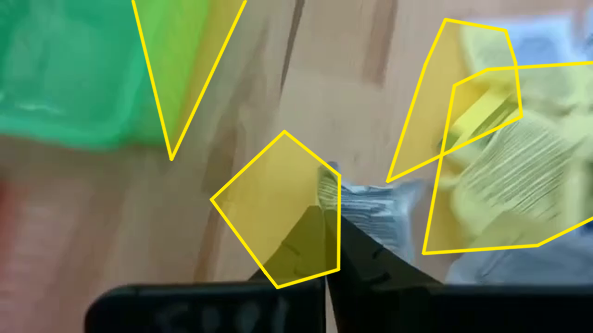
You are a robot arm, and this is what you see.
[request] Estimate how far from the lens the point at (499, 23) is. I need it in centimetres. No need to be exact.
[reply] 12
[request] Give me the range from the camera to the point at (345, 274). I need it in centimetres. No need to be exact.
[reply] 8
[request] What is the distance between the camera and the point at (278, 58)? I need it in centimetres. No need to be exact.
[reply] 12
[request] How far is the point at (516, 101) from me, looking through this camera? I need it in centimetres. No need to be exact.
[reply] 11
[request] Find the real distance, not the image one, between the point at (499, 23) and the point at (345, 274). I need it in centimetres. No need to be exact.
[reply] 12
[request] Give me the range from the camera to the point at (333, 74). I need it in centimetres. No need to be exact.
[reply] 11
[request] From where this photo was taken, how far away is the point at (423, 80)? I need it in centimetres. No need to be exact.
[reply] 12
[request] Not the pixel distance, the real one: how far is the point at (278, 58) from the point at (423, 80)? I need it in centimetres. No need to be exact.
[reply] 6
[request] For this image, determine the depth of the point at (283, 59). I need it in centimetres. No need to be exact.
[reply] 12
